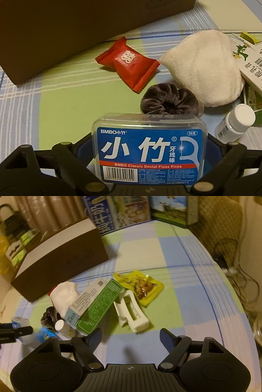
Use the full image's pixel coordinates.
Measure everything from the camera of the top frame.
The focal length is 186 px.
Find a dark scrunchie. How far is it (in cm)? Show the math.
Location: (169, 101)
Opposite edges: (142, 97), (198, 100)
Apparent span = √((198 − 142)² + (100 − 97)²) = 56 px
Real span ≈ 5.5 cm
Depth = focal length × real span / apparent span = 186 × 5.5 / 56 = 18.3 cm
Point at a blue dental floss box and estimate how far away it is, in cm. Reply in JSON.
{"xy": [150, 151], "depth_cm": 11.8}
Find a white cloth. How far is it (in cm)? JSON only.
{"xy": [204, 71], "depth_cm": 18.2}
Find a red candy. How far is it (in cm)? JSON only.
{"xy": [128, 63], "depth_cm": 21.6}
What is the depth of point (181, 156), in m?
0.12
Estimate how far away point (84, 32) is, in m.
0.22
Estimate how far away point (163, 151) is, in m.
0.12
